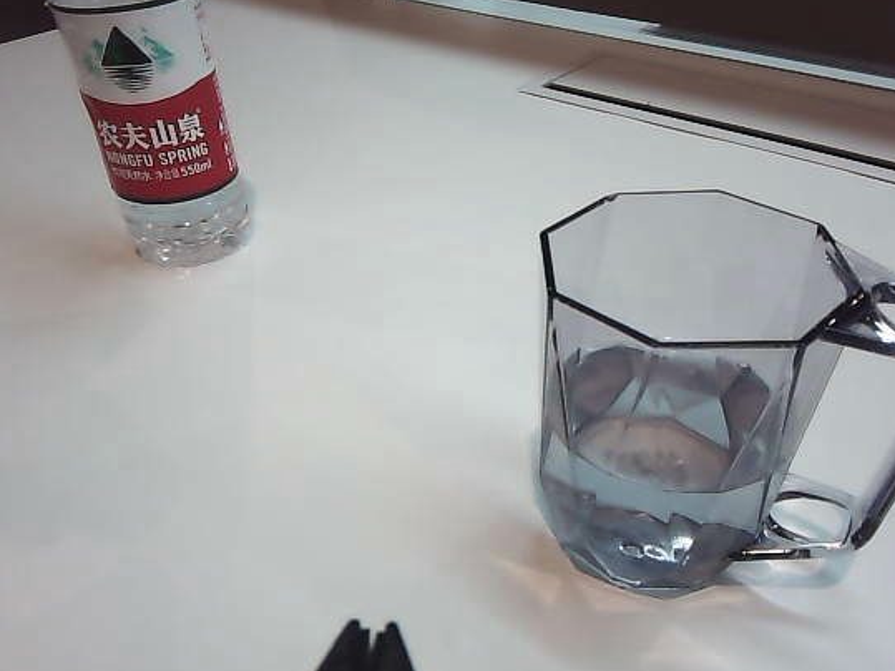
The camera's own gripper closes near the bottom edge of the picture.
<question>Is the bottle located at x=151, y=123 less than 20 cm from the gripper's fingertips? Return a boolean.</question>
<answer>False</answer>
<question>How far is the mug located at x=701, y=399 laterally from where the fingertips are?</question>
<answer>About 6.9 cm to the right.</answer>
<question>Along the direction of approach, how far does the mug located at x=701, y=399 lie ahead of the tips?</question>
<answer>Close to 9.1 cm.</answer>
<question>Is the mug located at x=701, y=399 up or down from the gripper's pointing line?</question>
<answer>The gripper should go down.</answer>
